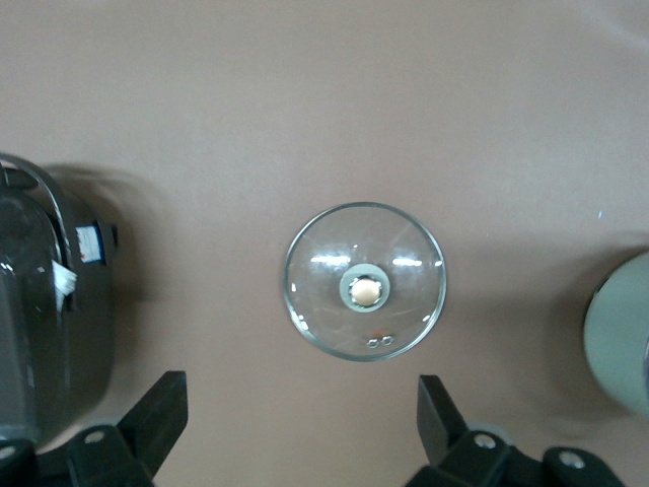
How far back from the lens is the point at (204, 83)? Round it. -> It's roughly 58 cm from the lens.
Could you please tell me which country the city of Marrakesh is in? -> Marrakesh is in Morocco.
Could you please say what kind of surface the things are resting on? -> They are resting on a plain, smooth beige surface.
What's the depth of the point at (453, 159) in this frame? Round it. -> Its depth is about 57 cm.
Need depth of the lid at (406, 254) from the camera. Round it. -> About 58 cm from the camera.
what is distance of the point at (76, 315) to the camera
Round it. -> About 48 cm from the camera.
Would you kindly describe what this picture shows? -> A clear round glass lid with a central knob lies between a shiny black object on the left and a pale green rounded object on the right, with two dark gripper fingers at the bottom edge.
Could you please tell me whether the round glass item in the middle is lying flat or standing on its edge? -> It is lying flat.
